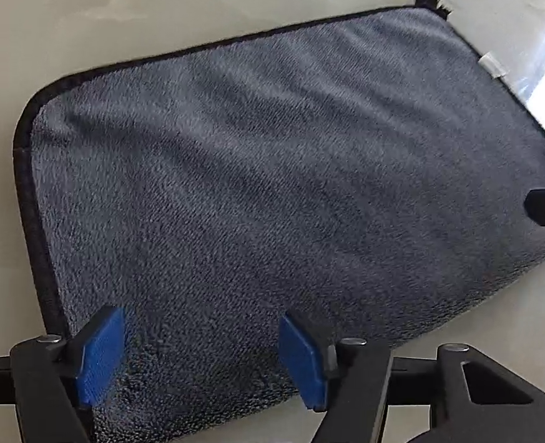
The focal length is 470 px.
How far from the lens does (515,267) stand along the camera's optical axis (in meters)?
0.201

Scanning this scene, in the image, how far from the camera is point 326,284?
0.183m

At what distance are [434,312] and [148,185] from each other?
133 millimetres

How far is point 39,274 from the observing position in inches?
6.69

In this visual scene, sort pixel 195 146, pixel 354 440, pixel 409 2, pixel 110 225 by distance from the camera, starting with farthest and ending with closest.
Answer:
pixel 409 2, pixel 195 146, pixel 110 225, pixel 354 440

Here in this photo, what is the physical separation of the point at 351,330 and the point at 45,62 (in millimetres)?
229

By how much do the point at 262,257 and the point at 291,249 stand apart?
0.041 ft

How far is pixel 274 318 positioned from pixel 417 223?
0.079 metres

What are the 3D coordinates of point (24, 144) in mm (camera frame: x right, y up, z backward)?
(-119, 37, -202)

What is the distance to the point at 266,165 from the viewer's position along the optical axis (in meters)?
0.209

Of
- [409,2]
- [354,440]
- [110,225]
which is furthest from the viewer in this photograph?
[409,2]

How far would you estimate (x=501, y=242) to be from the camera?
0.206 metres

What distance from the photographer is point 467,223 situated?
21.0 centimetres

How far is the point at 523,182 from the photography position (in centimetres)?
22.5

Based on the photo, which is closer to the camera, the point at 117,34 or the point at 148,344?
the point at 148,344

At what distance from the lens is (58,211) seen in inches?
7.34

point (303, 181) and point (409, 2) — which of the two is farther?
point (409, 2)

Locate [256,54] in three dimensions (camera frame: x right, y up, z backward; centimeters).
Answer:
(-0.7, 9.3, -25.0)

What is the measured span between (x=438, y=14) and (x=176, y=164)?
8.77 inches

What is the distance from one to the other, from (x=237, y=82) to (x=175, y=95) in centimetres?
3.3

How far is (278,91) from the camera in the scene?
0.770 ft

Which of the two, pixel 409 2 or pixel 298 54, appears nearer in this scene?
pixel 298 54

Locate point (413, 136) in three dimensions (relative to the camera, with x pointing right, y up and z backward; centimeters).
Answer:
(7.3, 4.3, -23.1)
